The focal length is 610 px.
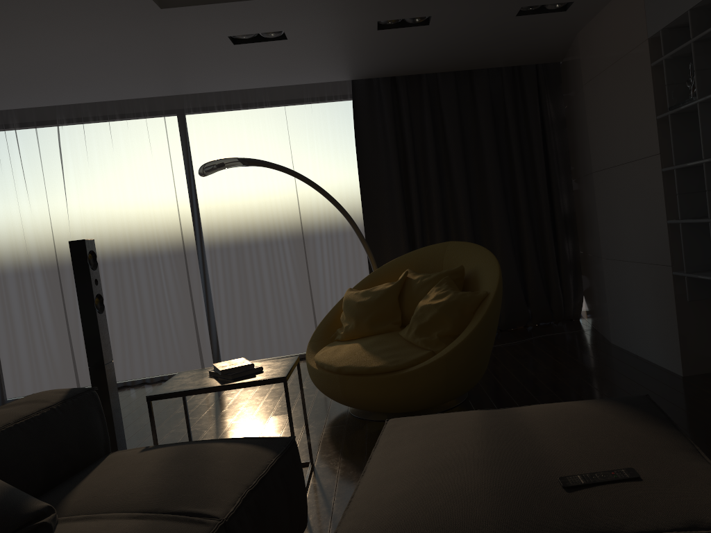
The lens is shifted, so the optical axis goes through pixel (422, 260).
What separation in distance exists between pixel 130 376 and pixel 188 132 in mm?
2311

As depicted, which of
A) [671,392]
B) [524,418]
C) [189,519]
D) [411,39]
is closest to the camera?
[189,519]

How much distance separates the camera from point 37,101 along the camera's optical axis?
4859 mm

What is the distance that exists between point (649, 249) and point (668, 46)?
1279 mm

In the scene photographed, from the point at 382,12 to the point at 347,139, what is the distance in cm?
217

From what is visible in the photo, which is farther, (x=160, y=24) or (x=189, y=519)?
(x=160, y=24)

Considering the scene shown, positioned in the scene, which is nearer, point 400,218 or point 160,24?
point 160,24

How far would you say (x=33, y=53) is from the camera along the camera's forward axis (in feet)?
12.4

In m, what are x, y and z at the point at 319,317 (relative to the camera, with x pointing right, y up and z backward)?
(-1.01, -0.56, -5.94)

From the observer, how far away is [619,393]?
3.66 meters

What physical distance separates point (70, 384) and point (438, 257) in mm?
3708

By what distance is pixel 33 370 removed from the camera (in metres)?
5.53

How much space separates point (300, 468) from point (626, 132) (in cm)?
311

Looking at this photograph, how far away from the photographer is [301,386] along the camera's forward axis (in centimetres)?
310

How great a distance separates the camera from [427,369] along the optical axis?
11.0 feet

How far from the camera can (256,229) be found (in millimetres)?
5767

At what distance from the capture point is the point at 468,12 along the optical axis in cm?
404

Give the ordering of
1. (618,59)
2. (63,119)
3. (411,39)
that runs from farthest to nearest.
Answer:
1. (63,119)
2. (411,39)
3. (618,59)

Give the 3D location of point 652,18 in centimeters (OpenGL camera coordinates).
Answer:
(136, 144, -362)

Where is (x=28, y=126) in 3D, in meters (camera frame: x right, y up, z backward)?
(-3.50, 1.19, -5.42)

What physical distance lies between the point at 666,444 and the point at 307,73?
4169 millimetres

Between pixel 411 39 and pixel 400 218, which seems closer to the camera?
pixel 411 39

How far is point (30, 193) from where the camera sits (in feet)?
17.8
